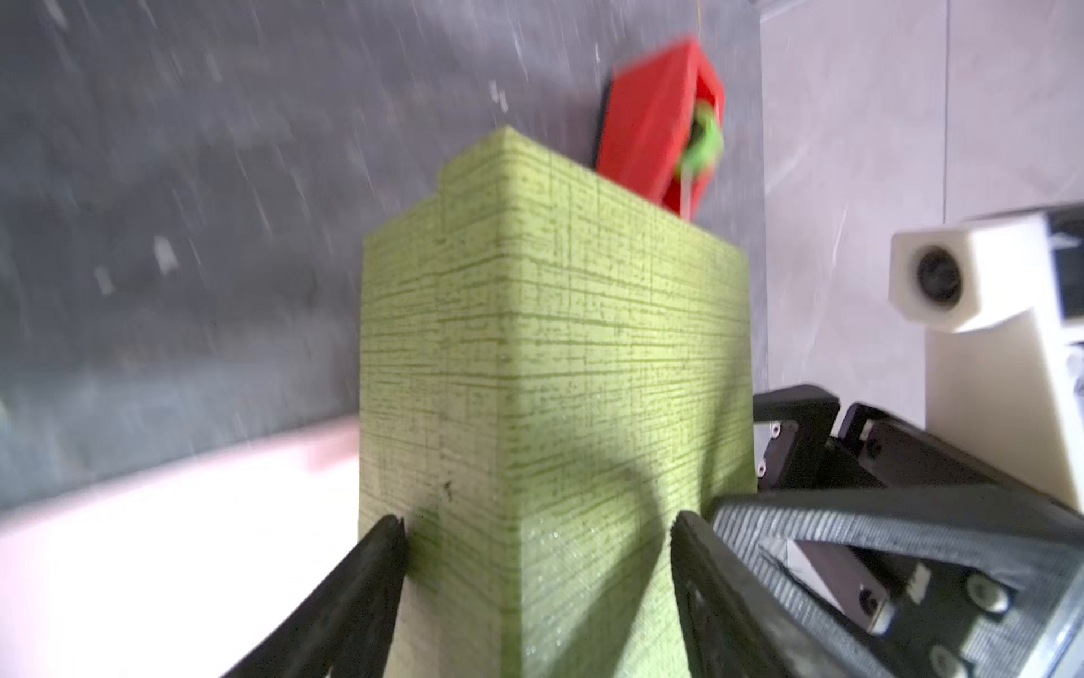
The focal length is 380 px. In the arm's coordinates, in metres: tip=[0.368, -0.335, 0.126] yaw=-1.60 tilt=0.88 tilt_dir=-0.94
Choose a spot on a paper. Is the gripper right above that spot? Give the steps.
Paper: pixel (147, 558)
Where the gripper would land: (537, 541)
Gap right in the image: about -0.071 m
Gap up in the image: about -0.020 m
Image right, in the arm's axes = (cos(yaw), sin(yaw)) = (cos(-1.60), sin(-1.60)) = (-0.029, -1.000)
Image up, in the arm's axes = (-sin(yaw), cos(yaw)) = (1.000, -0.029)
Move = gap right * image right + gap up * image up = -0.071 * (-0.029, -1.000) + (-0.020) * (1.000, -0.029) = (-0.018, 0.072) m
Goal = tip + move = (0.368, -0.335) + (-0.018, 0.072) = (0.350, -0.263) m
Length of the move = sqrt((-0.018)^2 + 0.072^2) = 0.074 m
Lined up (within 0.02 m)? 0.074 >= 0.02, so no
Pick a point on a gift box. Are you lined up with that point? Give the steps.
Gift box: pixel (558, 352)
Where the gripper would land: (537, 541)
Gap right in the image: about -0.015 m (as if seen from straight overhead; perspective puts the point's pixel right of the landing spot)
Gap up in the image: about 0.046 m
Image right, in the arm's axes = (cos(yaw), sin(yaw)) = (cos(-1.60), sin(-1.60)) = (-0.029, -1.000)
Image up, in the arm's axes = (-sin(yaw), cos(yaw)) = (1.000, -0.029)
Move = gap right * image right + gap up * image up = -0.015 * (-0.029, -1.000) + 0.046 * (1.000, -0.029) = (0.046, 0.014) m
Goal = tip + move = (0.368, -0.335) + (0.046, 0.014) = (0.414, -0.321) m
Length of the move = sqrt(0.046^2 + 0.014^2) = 0.048 m
Lined up (within 0.02 m)? 0.048 >= 0.02, so no
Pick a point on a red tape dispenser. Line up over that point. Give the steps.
Red tape dispenser: pixel (656, 129)
Where the gripper would land: (537, 541)
Gap right in the image: about 0.144 m
Gap up in the image: about 0.165 m
Image right, in the arm's axes = (cos(yaw), sin(yaw)) = (cos(-1.60), sin(-1.60)) = (-0.029, -1.000)
Image up, in the arm's axes = (-sin(yaw), cos(yaw)) = (1.000, -0.029)
Move = gap right * image right + gap up * image up = 0.144 * (-0.029, -1.000) + 0.165 * (1.000, -0.029) = (0.161, -0.149) m
Goal = tip + move = (0.368, -0.335) + (0.161, -0.149) = (0.529, -0.484) m
Length of the move = sqrt(0.161^2 + (-0.149)^2) = 0.219 m
Already lined up (within 0.02 m)? 0.219 >= 0.02, so no
